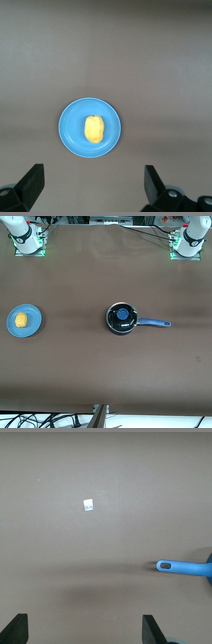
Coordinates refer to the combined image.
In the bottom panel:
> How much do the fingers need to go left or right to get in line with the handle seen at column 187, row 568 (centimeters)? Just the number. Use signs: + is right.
+23.4
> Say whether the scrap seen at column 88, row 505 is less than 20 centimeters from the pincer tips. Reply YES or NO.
NO.
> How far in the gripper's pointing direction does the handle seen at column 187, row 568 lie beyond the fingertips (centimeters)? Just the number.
32.1
